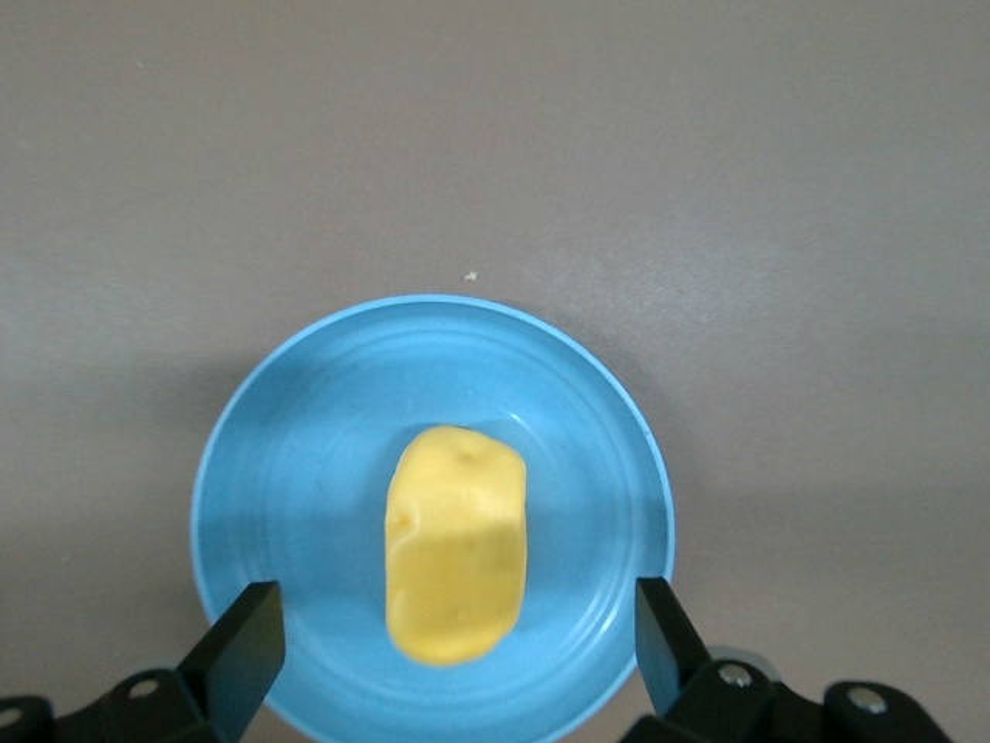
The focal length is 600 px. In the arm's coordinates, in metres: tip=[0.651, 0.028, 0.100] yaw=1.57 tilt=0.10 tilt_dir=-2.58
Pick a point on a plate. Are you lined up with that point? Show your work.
Plate: at (311, 437)
Going straight down, the gripper lands at: (475, 533)
Offset right in the picture ≈ -0.073 m
Offset up in the picture ≈ 0.030 m
Picture right, in the arm's axes = (cos(yaw), sin(yaw)) = (cos(1.57), sin(1.57)) = (0.001, 1.000)
Picture up, in the arm's axes = (-sin(yaw), cos(yaw)) = (-1.000, 0.001)
Move = offset right × picture right + offset up × picture up = -0.073 × (0.001, 1.000) + 0.030 × (-1.000, 0.001) = (-0.030, -0.073) m
Goal = tip + move = (0.651, 0.028) + (-0.030, -0.073) = (0.621, -0.045) m
Distance to move = √((-0.030)² + (-0.073)²) = 0.079 m
Lined up (within 0.02 m)? 0.079 ≥ 0.02, so no
